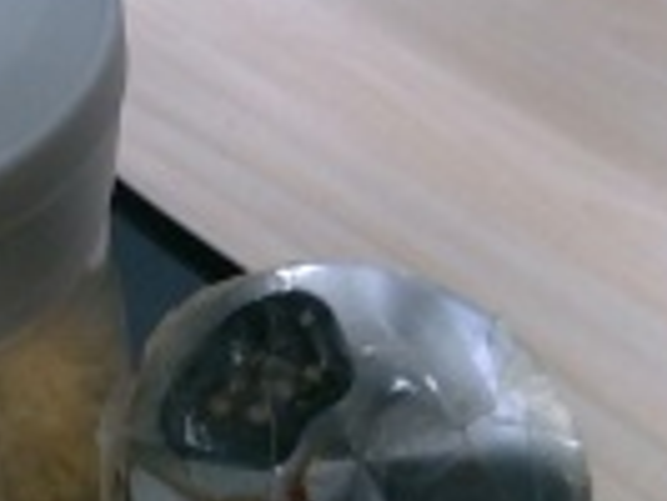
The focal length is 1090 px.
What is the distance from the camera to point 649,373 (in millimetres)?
390

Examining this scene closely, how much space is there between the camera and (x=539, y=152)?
0.437 metres

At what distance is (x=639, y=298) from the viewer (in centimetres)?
40.7

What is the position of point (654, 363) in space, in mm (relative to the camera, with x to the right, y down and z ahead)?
(108, 38, 392)

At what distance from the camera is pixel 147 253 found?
376 millimetres

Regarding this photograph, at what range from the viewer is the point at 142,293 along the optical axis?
366 mm

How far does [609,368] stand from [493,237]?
0.200 ft

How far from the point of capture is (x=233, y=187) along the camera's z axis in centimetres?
40.2

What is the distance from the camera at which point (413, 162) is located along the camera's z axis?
0.424 meters

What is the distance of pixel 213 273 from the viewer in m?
0.378

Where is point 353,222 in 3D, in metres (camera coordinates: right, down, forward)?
(0.006, -0.010, 0.403)

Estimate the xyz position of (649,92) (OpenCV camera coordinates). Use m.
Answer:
(0.127, -0.065, 0.464)

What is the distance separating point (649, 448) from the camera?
14.73 inches
